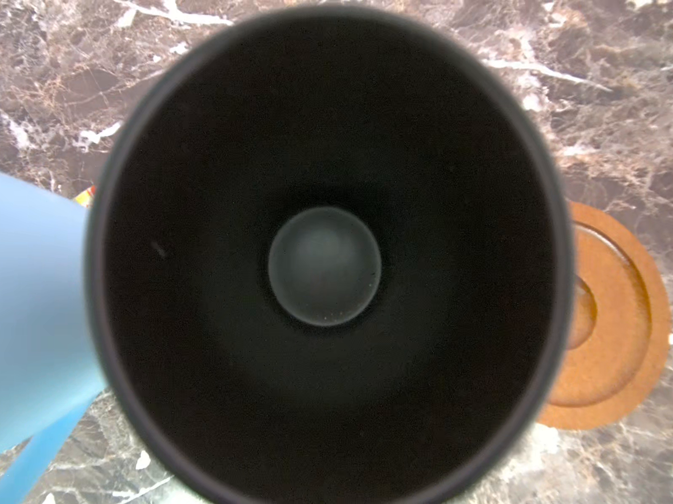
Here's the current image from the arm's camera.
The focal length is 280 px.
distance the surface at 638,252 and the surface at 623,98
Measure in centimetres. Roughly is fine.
9 centimeters.
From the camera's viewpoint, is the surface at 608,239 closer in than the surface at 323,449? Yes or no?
No.
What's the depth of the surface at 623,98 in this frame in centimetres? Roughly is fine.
18 centimeters.
